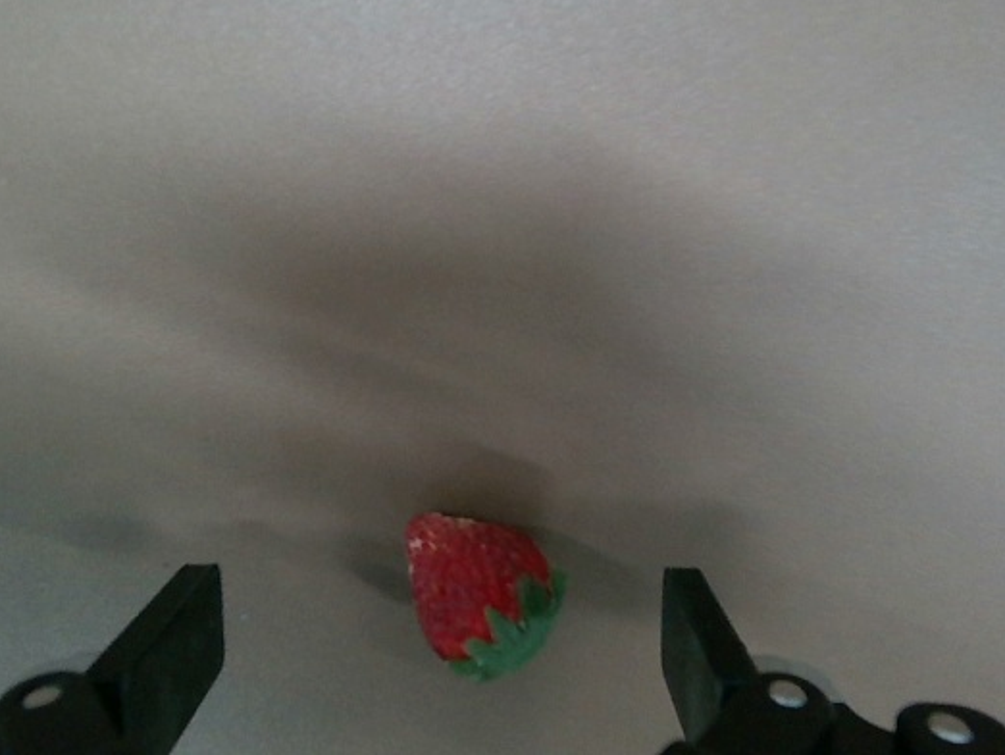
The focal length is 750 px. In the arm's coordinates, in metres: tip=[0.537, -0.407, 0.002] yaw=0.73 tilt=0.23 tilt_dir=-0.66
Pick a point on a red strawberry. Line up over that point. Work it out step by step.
Red strawberry: pixel (488, 590)
Spot straight below the gripper: (444, 583)
Offset right in the image: about 0.009 m
Offset up in the image: about 0.008 m
Image right, in the arm's axes = (cos(yaw), sin(yaw)) = (cos(0.73), sin(0.73)) = (0.745, 0.667)
Image up, in the arm's axes = (-sin(yaw), cos(yaw)) = (-0.667, 0.745)
Move = offset right * image right + offset up * image up = 0.009 * (0.745, 0.667) + 0.008 * (-0.667, 0.745) = (0.001, 0.012) m
Goal = tip + move = (0.537, -0.407) + (0.001, 0.012) = (0.538, -0.395) m
Length of the move = sqrt(0.001^2 + 0.012^2) = 0.012 m
Lined up before the move (within 0.02 m)? 0.012 < 0.02, so yes
